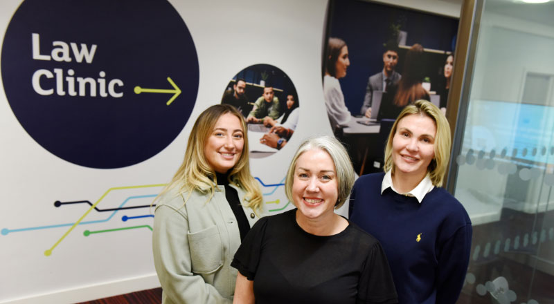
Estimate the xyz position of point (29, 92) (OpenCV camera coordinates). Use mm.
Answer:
(-1761, -421, 2631)

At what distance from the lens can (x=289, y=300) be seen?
4.02ft

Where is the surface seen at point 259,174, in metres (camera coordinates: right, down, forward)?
(-0.18, 0.22, 3.69)

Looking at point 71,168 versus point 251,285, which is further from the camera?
point 71,168

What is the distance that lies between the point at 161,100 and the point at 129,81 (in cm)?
29

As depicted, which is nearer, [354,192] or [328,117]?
[354,192]

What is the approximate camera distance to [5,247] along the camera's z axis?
8.87ft

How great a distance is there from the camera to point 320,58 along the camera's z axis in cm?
381

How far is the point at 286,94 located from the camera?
3.70m

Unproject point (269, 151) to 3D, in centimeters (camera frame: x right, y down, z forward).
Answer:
(-7, 0, 371)

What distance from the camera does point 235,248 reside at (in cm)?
156

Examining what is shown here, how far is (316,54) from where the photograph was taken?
3781mm

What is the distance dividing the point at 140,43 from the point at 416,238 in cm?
255

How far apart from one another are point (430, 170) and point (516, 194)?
35.9 inches

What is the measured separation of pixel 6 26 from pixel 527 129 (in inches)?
133

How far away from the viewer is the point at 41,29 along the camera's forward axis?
2.61 m

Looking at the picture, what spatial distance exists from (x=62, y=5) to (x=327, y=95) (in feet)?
8.10

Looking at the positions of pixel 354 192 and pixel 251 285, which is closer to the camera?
pixel 251 285

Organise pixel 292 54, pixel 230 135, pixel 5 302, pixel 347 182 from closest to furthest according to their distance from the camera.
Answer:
1. pixel 347 182
2. pixel 230 135
3. pixel 5 302
4. pixel 292 54

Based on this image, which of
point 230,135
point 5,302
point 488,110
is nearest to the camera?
point 230,135

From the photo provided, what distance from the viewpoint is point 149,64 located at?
9.93ft

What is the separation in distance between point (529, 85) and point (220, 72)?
2.32 meters

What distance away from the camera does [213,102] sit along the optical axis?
334 cm
